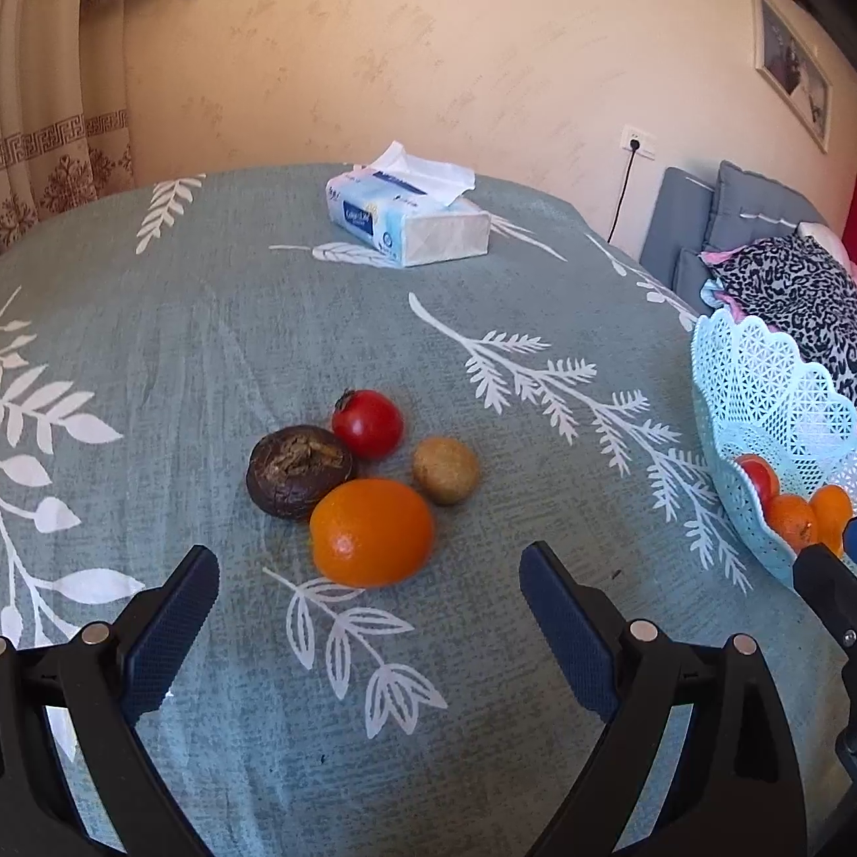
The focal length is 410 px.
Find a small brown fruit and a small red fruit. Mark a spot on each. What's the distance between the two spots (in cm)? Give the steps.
Small brown fruit: at (444, 470), depth ≈ 15.1 cm
Small red fruit: at (367, 422), depth ≈ 16.1 cm
Gap across the image ≈ 3.4 cm
Depth gap = 16.1 - 15.1 = 1.0 cm
Distance = √(gap across the image² + depth gap²) = √(3.4² + 1.0²) = 3.5 cm
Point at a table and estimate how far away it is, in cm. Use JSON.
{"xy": [175, 368], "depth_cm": 20.4}
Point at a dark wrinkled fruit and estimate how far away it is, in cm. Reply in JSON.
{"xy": [298, 470], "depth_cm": 14.2}
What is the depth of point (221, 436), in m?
0.176
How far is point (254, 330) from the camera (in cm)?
22.7
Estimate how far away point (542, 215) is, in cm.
41.0
